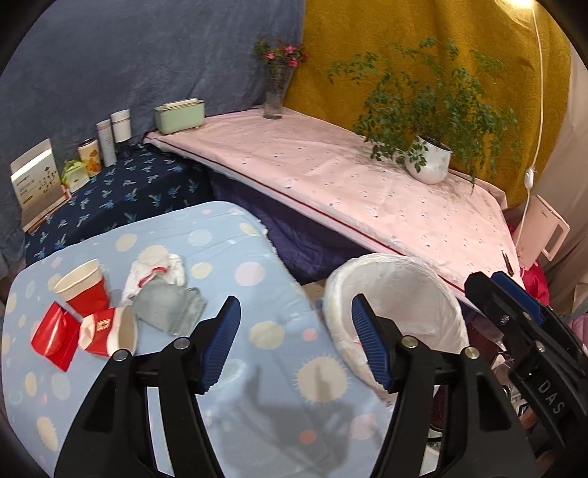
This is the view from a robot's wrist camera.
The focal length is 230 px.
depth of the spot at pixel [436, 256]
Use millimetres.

380 millimetres

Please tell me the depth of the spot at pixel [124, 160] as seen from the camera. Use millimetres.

690 millimetres

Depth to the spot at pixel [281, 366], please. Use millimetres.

246 millimetres

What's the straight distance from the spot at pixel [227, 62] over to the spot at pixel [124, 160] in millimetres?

646 millimetres

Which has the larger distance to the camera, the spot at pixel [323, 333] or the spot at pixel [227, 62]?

the spot at pixel [227, 62]

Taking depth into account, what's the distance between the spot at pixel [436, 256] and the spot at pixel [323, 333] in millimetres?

272 millimetres

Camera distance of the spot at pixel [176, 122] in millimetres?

699 millimetres

